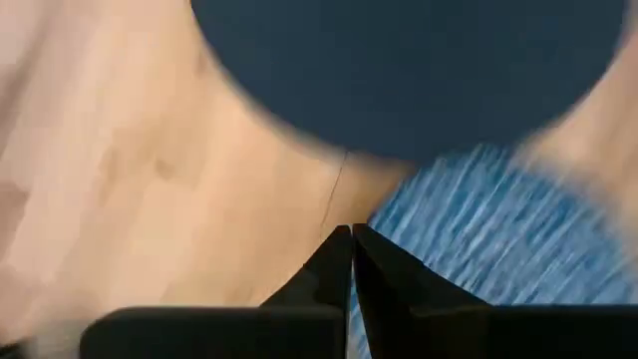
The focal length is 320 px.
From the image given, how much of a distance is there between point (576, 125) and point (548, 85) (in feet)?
0.14

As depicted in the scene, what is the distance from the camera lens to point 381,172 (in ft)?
0.88

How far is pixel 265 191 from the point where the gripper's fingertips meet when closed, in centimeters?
16.5

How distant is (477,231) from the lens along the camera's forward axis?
25.8 centimetres

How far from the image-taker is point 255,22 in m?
0.28

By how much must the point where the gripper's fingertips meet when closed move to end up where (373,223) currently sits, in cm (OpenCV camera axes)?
(3.1, 1.4, 14.8)

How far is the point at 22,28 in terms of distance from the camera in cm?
27.6

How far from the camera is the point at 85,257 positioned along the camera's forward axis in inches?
10.00

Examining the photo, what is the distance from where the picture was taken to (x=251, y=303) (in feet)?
0.83

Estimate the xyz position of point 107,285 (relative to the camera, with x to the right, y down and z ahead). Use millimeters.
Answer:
(-169, 81, 252)

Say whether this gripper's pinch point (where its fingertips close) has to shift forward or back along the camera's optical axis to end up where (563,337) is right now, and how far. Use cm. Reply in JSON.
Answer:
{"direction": "back", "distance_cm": 7.4}

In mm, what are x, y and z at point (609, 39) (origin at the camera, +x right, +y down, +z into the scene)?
(259, -129, 288)

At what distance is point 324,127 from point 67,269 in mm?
234

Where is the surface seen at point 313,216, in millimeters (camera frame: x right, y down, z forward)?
(-7, 28, 263)

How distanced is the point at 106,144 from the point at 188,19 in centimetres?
12.8

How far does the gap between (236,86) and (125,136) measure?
0.332ft

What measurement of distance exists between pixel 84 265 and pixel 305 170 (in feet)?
0.63

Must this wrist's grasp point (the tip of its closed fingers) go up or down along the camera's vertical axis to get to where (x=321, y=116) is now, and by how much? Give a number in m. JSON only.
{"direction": "up", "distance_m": 0.074}

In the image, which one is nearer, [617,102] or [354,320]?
[354,320]

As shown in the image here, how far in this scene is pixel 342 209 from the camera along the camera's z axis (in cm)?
26.4

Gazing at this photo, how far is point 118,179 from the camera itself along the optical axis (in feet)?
0.86

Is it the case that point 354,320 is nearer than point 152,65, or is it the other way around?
point 354,320

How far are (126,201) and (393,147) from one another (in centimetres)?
22.3

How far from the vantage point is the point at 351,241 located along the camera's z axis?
0.09m
